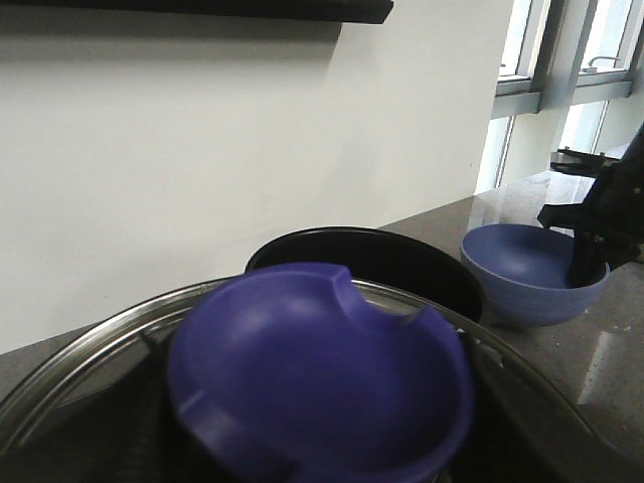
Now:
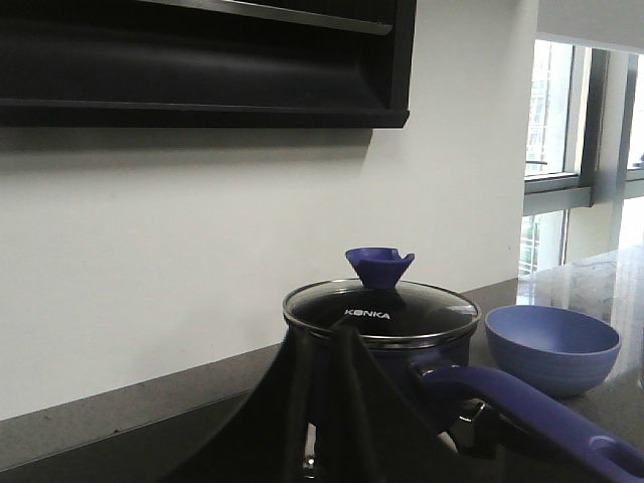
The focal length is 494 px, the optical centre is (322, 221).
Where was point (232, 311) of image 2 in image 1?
[168, 247]
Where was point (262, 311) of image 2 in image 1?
[203, 245]
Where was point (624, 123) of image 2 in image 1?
[584, 24]
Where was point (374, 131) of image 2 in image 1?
[344, 26]
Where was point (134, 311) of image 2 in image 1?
[37, 255]
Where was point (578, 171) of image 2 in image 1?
[530, 74]
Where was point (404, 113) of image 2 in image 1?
[387, 3]
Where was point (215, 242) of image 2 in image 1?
[143, 165]
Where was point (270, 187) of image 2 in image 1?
[213, 95]
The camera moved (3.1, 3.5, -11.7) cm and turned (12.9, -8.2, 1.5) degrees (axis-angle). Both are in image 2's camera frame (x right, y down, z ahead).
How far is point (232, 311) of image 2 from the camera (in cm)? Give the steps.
Same point in image 1: (168, 247)
Lens distortion: small
Corrected for the turn = (168, 247) rotated by (-12.9, 8.2, -1.5) degrees = (241, 362)
Disparity in y = 362 - 311 = 51 px
Pixels from centre = 362 - 221 = 141 px
Depth = (focal length * move down - pixels from centre * move ahead) / disparity = (494 * 3.5 - 141 * (-11.7)) / 51 = (1729 - (-1649.7)) / 51 = 3378.7 / 51 = 66.2 cm
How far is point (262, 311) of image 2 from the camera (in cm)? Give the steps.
Same point in image 1: (203, 245)
Lens distortion: small
Corrected for the turn = (203, 245) rotated by (-12.9, 8.2, -1.5) degrees = (275, 360)
Disparity in y = 360 - 311 = 49 px
Pixels from centre = 360 - 221 = 139 px
Depth = (focal length * move down - pixels from centre * move ahead) / disparity = (494 * 3.5 - 139 * (-11.7)) / 49 = (1729 - (-1626.3)) / 49 = 3355.3 / 49 = 68.5 cm
